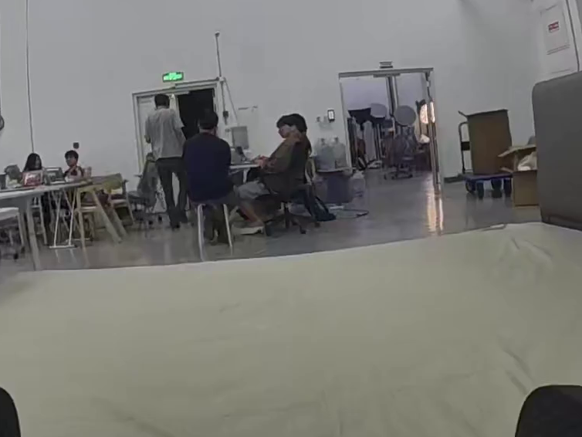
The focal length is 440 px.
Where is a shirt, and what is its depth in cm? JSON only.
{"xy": [208, 154], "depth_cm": 415.6}
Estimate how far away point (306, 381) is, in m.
0.605
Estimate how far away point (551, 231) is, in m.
1.245
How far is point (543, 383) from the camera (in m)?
0.472
